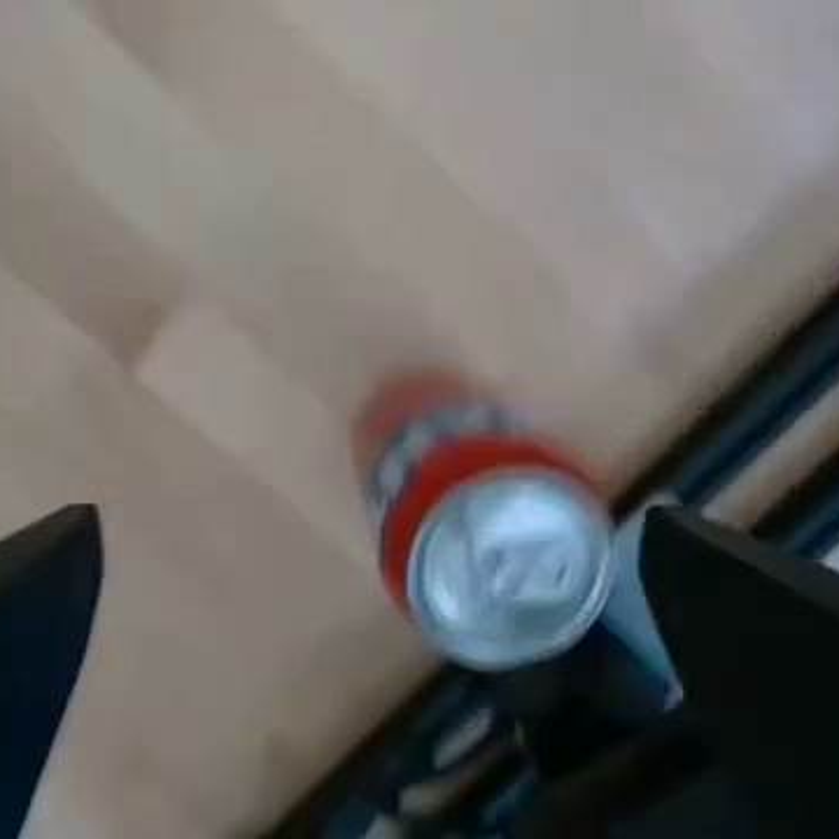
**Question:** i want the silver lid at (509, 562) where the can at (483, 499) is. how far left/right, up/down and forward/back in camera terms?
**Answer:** left 0.7 cm, up 1.7 cm and back 0.3 cm

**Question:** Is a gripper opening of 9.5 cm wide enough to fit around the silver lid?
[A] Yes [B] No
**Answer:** A

